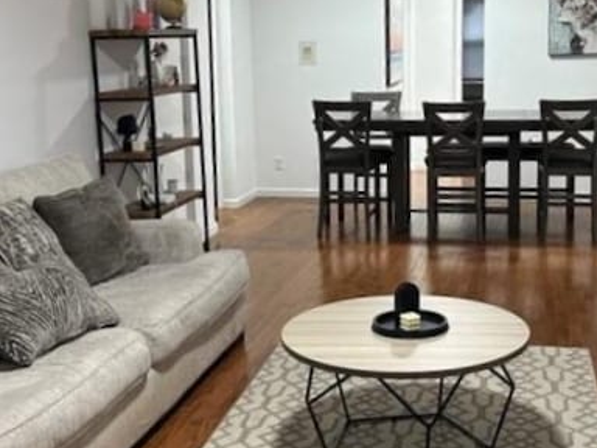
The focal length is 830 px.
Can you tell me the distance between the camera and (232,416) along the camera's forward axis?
134 inches

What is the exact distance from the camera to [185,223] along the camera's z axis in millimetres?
4140

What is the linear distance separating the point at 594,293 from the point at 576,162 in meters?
1.42

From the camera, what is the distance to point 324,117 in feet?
20.2

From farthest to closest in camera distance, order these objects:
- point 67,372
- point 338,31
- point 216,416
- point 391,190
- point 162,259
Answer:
point 338,31, point 391,190, point 162,259, point 216,416, point 67,372

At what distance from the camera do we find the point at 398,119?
6.26 m

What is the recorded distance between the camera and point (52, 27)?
15.0 ft

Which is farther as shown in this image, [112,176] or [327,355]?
[112,176]

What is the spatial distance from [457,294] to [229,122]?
3.35 metres

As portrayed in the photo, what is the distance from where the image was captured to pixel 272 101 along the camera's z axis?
785cm

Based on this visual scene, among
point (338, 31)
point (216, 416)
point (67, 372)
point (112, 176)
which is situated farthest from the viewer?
point (338, 31)

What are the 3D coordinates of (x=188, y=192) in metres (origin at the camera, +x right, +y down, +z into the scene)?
(-0.72, -0.21, 5.56)

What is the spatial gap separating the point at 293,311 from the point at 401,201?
195 centimetres

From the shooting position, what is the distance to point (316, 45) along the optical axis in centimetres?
766

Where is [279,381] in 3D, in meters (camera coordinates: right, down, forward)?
(-0.08, 0.68, 3.69)

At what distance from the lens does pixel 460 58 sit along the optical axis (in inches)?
384

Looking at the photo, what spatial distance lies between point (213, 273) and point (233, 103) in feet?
12.8

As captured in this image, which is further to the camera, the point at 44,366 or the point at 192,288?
the point at 192,288

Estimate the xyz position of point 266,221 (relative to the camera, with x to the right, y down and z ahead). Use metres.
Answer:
(-0.26, -0.02, 6.96)

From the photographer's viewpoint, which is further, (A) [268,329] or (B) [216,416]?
(A) [268,329]

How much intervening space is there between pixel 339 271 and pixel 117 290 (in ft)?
6.78

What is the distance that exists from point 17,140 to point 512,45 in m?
4.49

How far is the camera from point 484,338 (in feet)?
9.52
